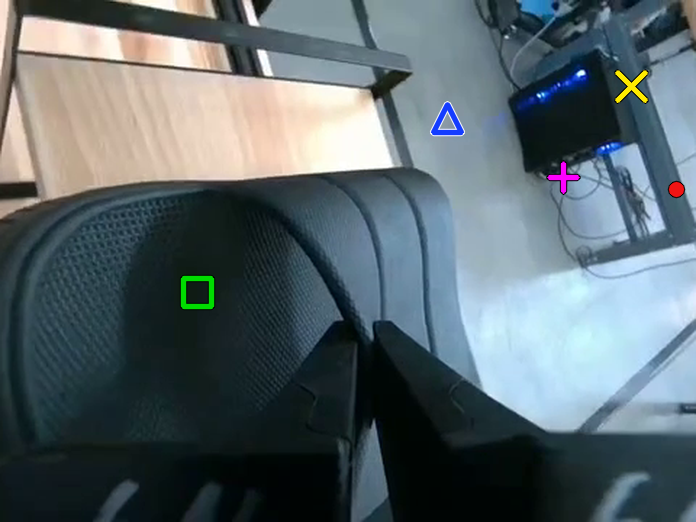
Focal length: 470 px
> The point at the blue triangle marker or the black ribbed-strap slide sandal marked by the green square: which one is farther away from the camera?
That's the point at the blue triangle marker.
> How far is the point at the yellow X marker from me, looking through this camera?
That's 2.4 m.
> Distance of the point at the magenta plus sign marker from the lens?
About 2.9 m from the camera.
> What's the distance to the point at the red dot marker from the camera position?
Somewhere near 2.5 m.
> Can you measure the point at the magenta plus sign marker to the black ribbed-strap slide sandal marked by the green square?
Around 3.1 m.
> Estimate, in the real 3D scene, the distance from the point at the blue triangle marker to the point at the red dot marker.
Roughly 1.2 m.
